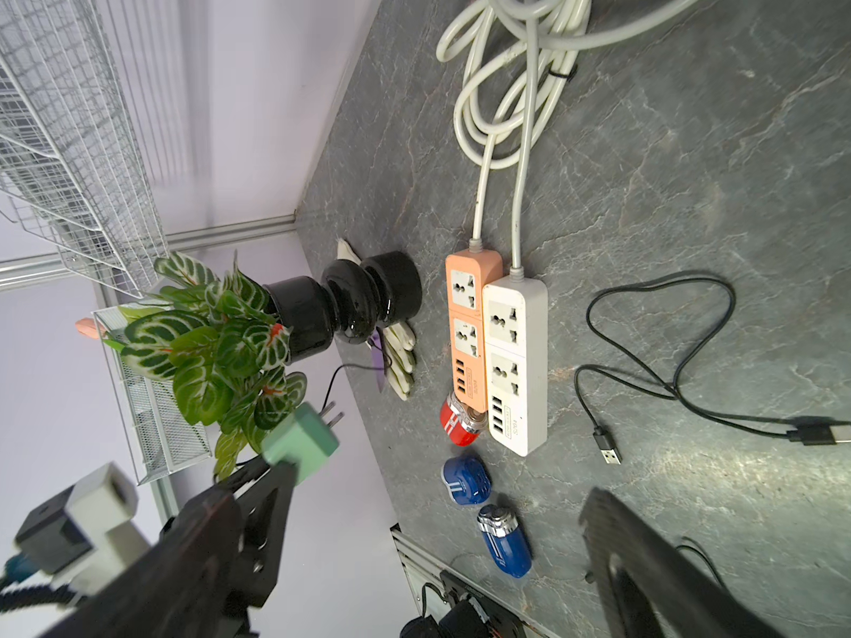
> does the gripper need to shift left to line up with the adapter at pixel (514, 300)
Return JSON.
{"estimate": false}
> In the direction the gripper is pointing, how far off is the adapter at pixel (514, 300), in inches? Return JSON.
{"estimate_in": 8.4}
